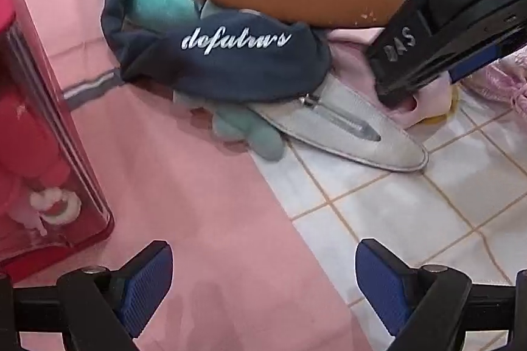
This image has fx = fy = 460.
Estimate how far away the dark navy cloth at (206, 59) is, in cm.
22.7
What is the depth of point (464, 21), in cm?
11.0
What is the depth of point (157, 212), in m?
0.206
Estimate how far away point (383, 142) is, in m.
0.220
